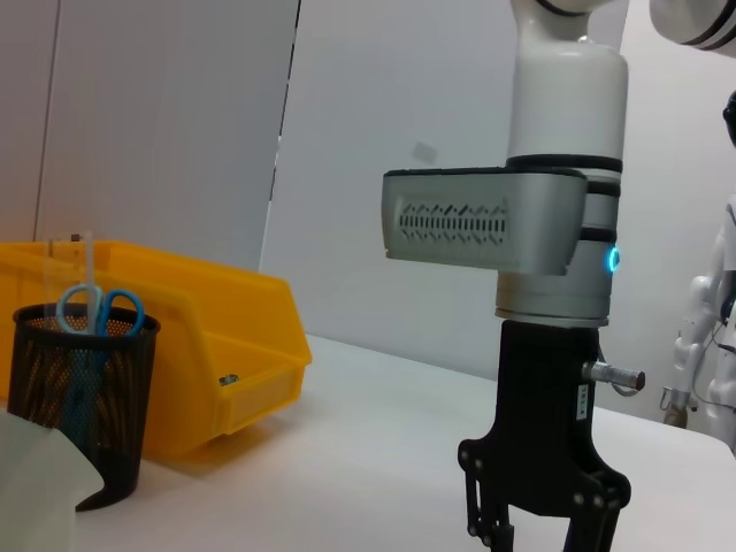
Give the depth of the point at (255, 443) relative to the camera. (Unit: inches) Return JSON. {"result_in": 21.5}
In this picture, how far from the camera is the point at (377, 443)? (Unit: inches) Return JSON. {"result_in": 23.3}
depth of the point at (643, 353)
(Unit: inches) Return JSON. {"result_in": 93.5}
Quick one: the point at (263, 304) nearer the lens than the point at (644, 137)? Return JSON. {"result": true}
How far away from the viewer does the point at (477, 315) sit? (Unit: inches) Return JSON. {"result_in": 34.6}
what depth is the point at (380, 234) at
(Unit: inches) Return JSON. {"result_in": 35.5}
